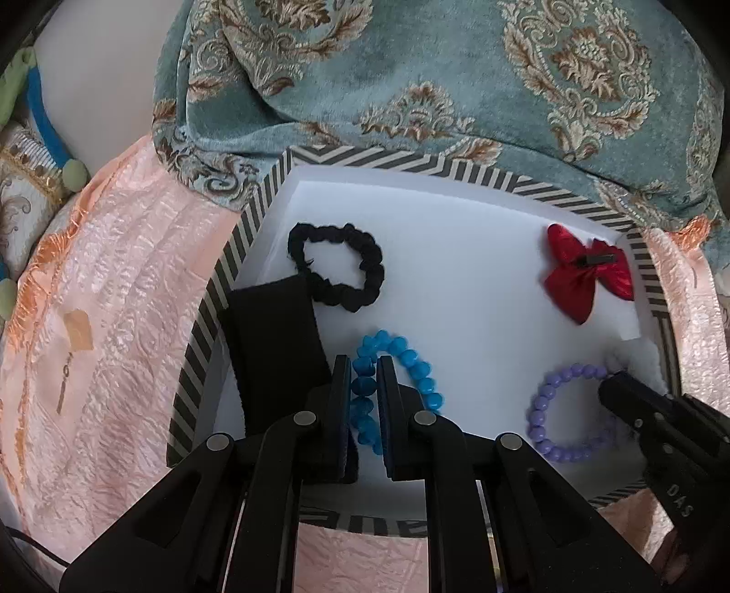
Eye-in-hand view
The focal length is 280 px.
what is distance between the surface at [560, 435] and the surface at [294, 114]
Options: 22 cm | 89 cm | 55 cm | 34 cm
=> 34 cm
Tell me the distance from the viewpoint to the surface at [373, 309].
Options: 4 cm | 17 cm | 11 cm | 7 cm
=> 17 cm
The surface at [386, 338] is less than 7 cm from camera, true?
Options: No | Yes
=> No
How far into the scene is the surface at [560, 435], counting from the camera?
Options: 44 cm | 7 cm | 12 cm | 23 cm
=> 12 cm
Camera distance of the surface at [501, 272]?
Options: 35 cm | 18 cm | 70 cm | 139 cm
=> 18 cm
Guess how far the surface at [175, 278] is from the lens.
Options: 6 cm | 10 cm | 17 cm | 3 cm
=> 17 cm
